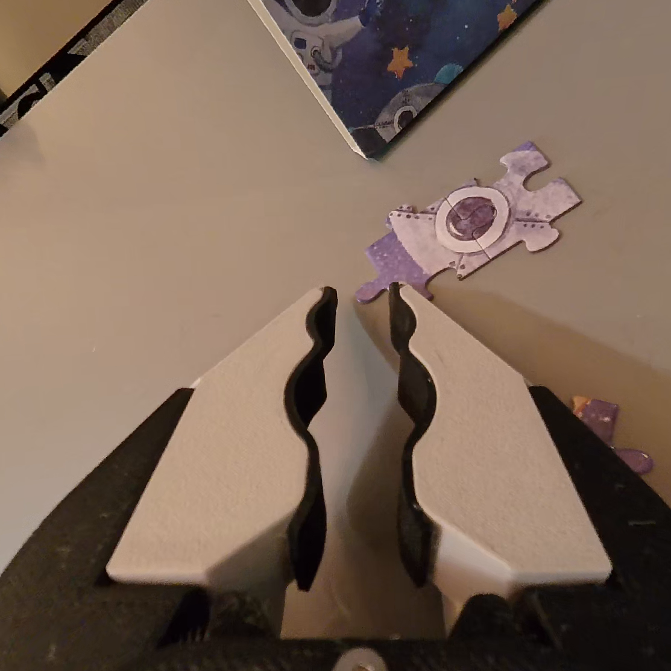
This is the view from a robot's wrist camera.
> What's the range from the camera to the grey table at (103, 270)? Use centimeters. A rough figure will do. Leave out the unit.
20
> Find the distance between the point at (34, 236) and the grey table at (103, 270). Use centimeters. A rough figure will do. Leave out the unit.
5
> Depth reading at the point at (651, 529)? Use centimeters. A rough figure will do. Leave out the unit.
7
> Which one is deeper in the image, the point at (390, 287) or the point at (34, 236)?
point at (34, 236)
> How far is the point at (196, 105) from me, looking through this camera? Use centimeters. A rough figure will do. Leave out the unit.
21
